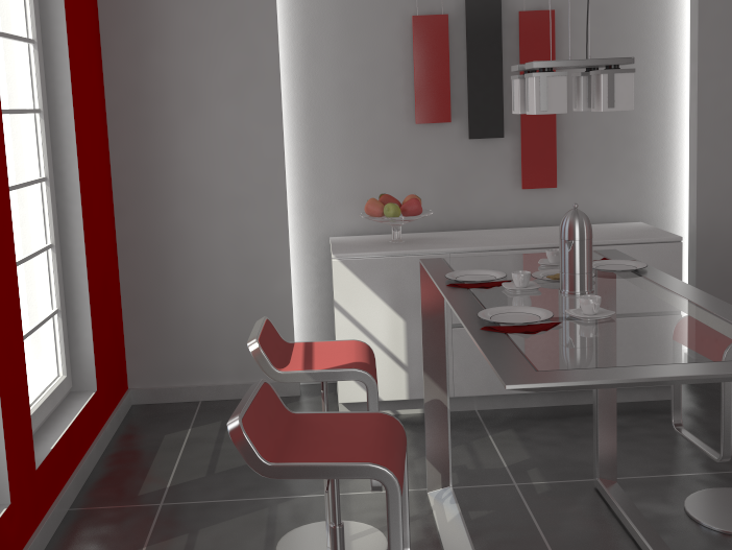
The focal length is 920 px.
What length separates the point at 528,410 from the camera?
16.1ft

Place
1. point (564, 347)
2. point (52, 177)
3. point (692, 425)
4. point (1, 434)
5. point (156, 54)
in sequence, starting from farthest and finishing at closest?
point (156, 54)
point (692, 425)
point (52, 177)
point (1, 434)
point (564, 347)

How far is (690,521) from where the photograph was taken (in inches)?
142

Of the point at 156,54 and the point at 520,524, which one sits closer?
the point at 520,524

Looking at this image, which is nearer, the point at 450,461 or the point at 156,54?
the point at 450,461

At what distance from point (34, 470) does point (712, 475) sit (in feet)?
9.11

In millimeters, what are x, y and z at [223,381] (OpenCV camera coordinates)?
(-809, 602, 5267)

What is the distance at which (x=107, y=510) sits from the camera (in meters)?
3.88

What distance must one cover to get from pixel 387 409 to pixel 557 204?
1.58m

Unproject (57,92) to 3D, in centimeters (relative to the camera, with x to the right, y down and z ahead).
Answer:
(-144, -85, 426)

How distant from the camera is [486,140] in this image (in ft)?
17.4

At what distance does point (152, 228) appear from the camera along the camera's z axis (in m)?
5.09

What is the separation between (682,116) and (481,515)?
2.84 metres

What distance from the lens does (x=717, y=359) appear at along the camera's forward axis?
2199 mm

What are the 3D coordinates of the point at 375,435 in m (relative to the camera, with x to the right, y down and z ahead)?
(0.03, 0.43, 2.53)

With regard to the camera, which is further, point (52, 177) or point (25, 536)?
point (52, 177)

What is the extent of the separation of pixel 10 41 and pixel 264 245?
1.82 meters

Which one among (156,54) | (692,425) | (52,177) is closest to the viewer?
(52,177)

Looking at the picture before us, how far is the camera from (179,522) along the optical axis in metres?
3.74

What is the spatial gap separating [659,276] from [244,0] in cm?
279

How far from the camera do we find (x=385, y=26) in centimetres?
516

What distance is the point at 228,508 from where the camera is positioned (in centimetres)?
385

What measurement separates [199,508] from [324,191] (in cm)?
210
